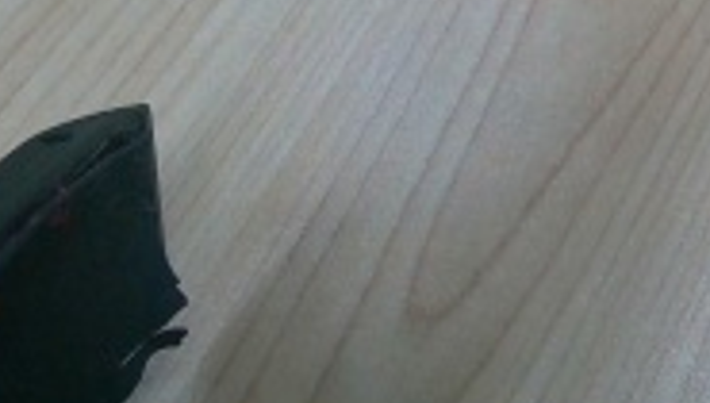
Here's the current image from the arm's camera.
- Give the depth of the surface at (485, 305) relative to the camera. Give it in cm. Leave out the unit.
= 10.7
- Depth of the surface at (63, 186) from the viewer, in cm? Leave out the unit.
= 7.9
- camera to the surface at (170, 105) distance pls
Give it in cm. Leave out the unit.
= 12.8
